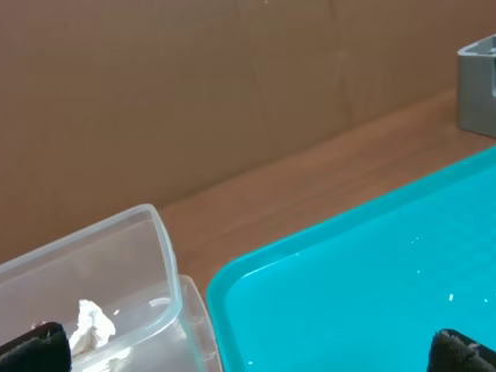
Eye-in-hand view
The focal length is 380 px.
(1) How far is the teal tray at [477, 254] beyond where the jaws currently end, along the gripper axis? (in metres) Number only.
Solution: 0.202
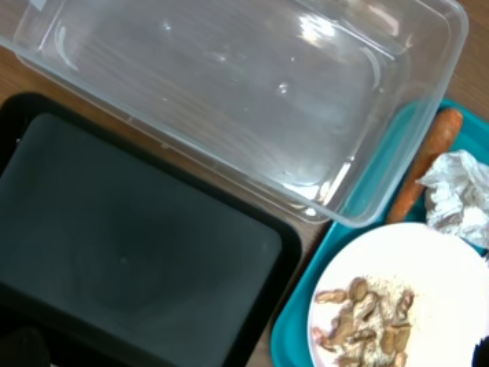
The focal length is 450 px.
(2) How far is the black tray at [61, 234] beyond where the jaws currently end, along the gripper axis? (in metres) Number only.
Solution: 0.259
